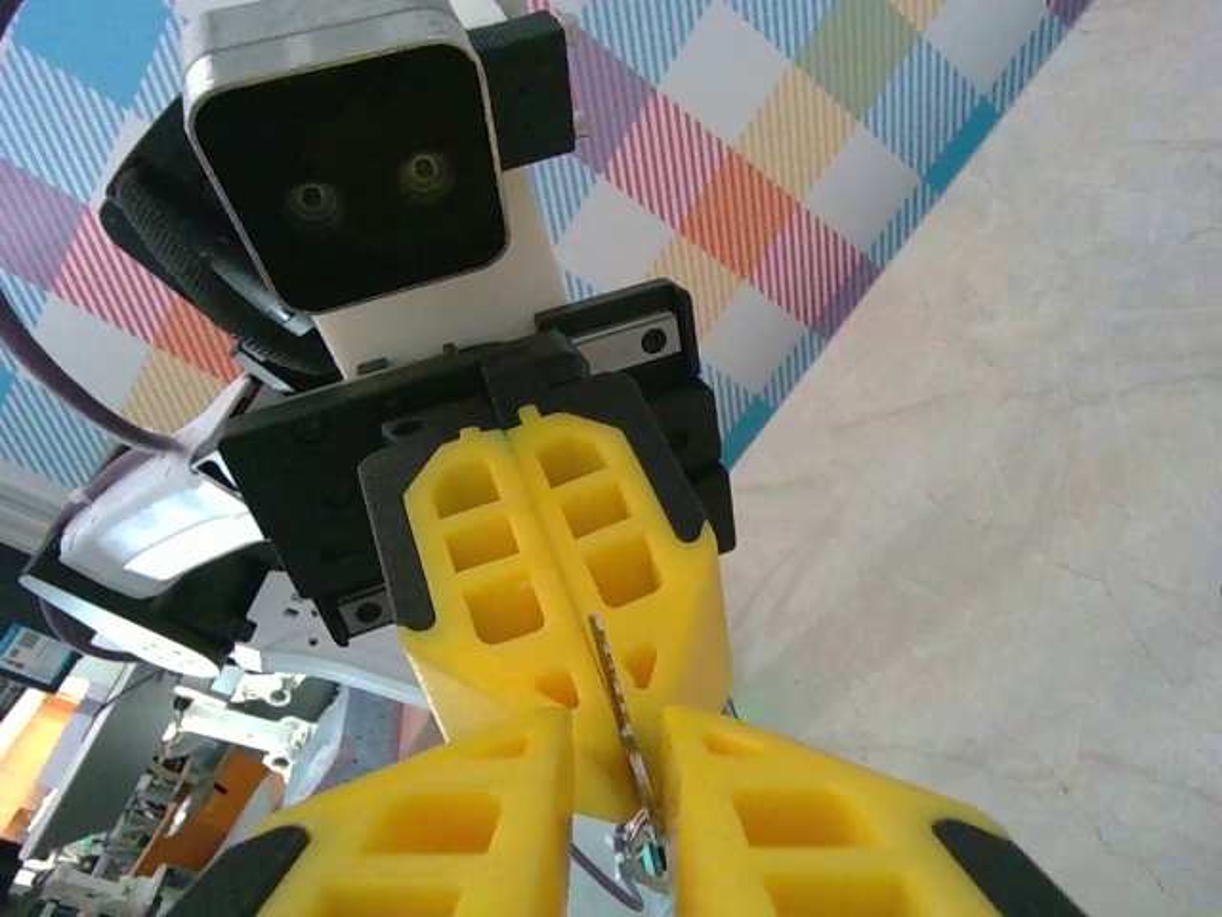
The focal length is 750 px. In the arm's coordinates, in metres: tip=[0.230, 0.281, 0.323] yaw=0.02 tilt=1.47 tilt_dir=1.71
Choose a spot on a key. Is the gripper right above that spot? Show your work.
Key: at (621, 705)
Going straight down, the gripper lands at: (626, 749)
Gap right in the image ≈ 0.000 m
Gap up in the image ≈ 0.006 m
Image right, in the arm's axes = (cos(yaw), sin(yaw)) = (cos(0.02), sin(0.02)) = (1.000, 0.020)
Image up, in the arm's axes = (-sin(yaw), cos(yaw)) = (-0.020, 1.000)
Move = gap right * image right + gap up * image up = 0.000 * (1.000, 0.020) + 0.006 * (-0.020, 1.000) = (0.000, 0.006) m
Target = tip + move = (0.230, 0.281) + (0.000, 0.006) = (0.230, 0.287) m
Length of the move = sqrt(0.000^2 + 0.006^2) = 0.006 m
Lined up (within 0.02 m)? 0.006 < 0.02, so yes
